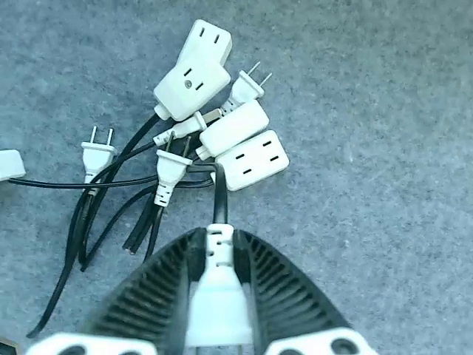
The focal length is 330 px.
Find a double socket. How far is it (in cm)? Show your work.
Location: (255, 158)
Edges: (243, 142), (261, 179)
Apparent span = sqrt((261 - 243)**2 + (179 - 142)**2) = 41 px
Actual span ~ 3.0 cm
Depth = focal length * actual span / apparent span = 330 * 3.0 / 41 = 24.1 cm
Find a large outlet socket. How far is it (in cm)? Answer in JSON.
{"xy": [194, 62], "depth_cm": 22.9}
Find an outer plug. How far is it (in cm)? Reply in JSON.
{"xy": [97, 151], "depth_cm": 23.6}
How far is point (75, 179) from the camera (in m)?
0.259
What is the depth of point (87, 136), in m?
0.261
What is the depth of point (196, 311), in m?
0.098
